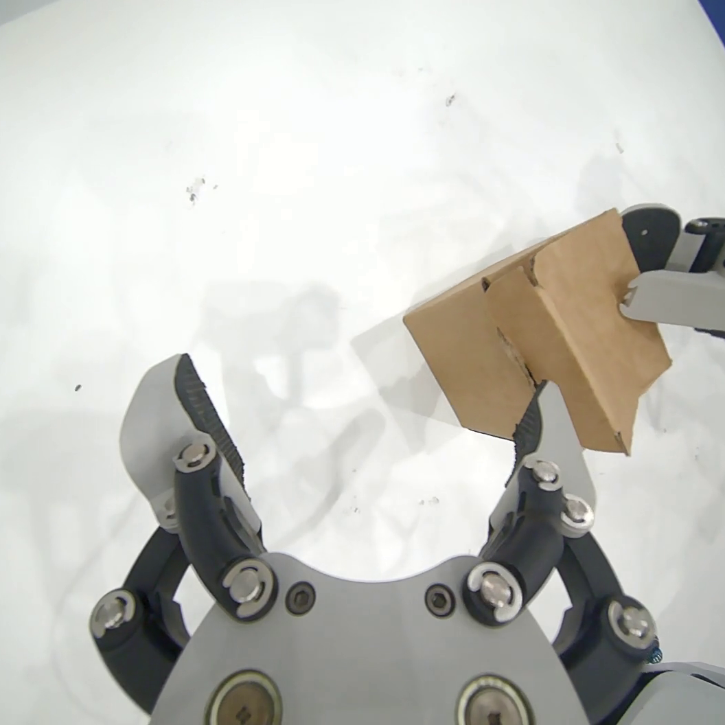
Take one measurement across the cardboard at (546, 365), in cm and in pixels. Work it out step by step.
Physical size ≈ 10.3 cm
Edge pixels: (453, 409), (641, 322)
Size in the image = √((641 - 453)² + (409 - 322)²) = 207 px
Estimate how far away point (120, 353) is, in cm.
15.7
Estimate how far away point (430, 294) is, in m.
0.20
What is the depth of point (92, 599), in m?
0.15
